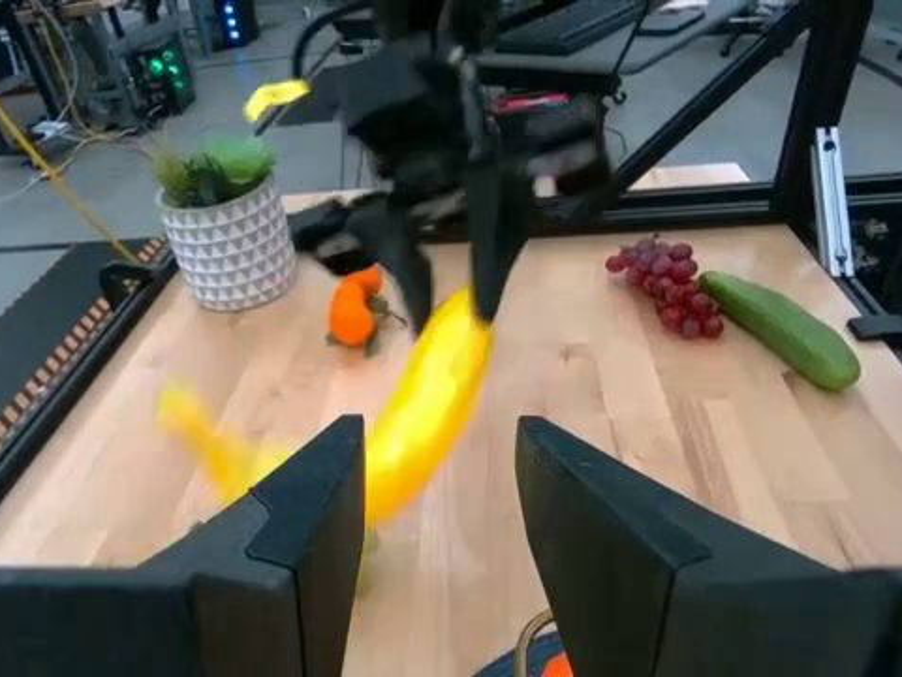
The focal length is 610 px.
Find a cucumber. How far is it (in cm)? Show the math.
Location: (801, 339)
Edge pixels: (714, 271), (854, 381)
Span in pixels = sqrt((854 - 714)^2 + (381 - 271)^2) = 178 px
Real span ≈ 15.2 cm
Distance from the camera = focal length * real span / span in pixels = 610 * 15.2 / 178 = 52.1 cm
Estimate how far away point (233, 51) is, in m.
5.62
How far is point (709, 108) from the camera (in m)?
0.61
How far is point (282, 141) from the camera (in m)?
3.79
